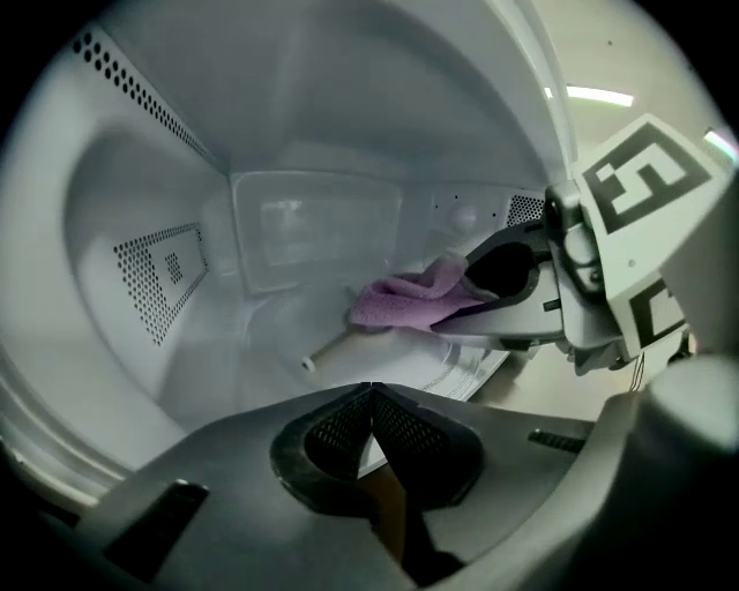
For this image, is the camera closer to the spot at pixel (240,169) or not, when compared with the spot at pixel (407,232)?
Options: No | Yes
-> Yes
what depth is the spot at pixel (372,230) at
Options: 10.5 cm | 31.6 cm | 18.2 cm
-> 31.6 cm
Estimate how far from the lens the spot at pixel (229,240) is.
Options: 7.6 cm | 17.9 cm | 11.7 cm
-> 17.9 cm
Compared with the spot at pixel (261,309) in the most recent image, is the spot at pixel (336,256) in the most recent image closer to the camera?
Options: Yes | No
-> No
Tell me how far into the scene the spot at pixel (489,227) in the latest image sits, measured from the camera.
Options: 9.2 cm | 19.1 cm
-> 19.1 cm
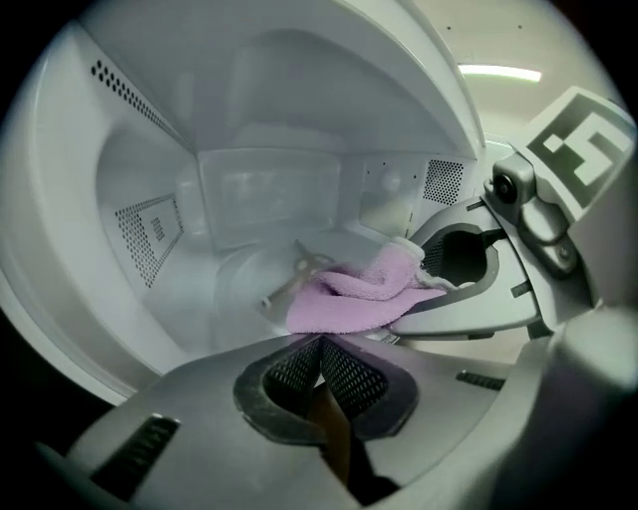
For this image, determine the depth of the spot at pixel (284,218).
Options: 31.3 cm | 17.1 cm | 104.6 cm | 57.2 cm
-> 31.3 cm
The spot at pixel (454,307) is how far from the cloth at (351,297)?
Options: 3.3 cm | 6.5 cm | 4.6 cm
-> 6.5 cm
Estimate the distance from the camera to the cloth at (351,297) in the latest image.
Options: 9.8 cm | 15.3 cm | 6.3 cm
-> 9.8 cm
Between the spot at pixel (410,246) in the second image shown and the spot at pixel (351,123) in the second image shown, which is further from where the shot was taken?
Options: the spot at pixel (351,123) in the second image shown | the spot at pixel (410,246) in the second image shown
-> the spot at pixel (351,123) in the second image shown
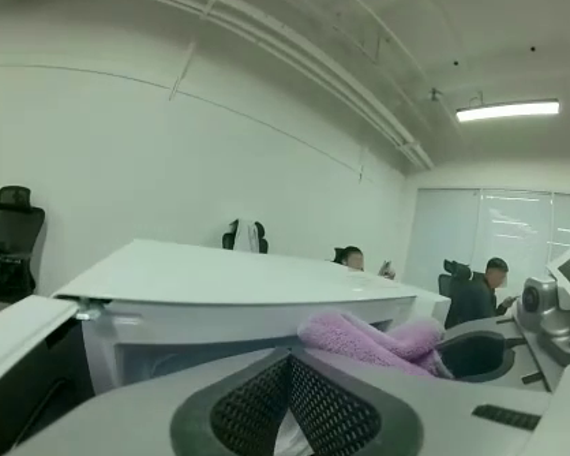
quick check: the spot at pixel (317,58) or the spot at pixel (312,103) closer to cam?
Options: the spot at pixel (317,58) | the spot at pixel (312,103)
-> the spot at pixel (317,58)
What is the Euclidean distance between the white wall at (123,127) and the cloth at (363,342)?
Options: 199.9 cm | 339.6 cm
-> 199.9 cm
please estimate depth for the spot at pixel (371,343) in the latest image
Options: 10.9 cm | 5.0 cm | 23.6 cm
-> 10.9 cm
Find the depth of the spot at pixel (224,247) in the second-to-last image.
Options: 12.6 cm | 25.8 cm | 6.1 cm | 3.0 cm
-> 25.8 cm
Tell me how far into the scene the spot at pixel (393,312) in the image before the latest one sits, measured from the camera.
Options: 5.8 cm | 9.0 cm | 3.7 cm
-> 9.0 cm
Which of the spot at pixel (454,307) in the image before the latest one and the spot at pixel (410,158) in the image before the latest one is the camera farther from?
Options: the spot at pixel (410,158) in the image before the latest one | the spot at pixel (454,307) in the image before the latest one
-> the spot at pixel (410,158) in the image before the latest one
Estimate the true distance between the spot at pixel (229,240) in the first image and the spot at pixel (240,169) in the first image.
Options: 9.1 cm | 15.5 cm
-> 9.1 cm
